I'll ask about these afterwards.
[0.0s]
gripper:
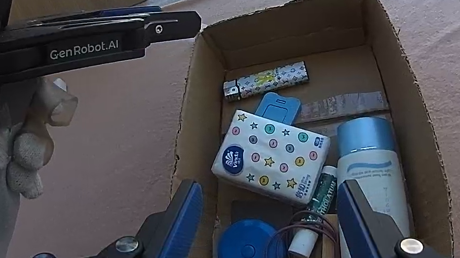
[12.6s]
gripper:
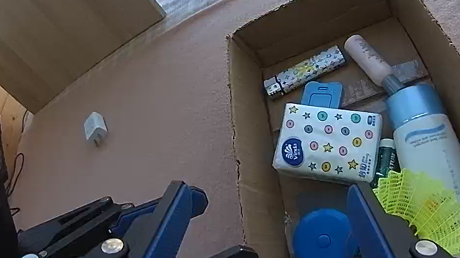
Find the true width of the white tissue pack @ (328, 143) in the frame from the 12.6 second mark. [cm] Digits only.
7

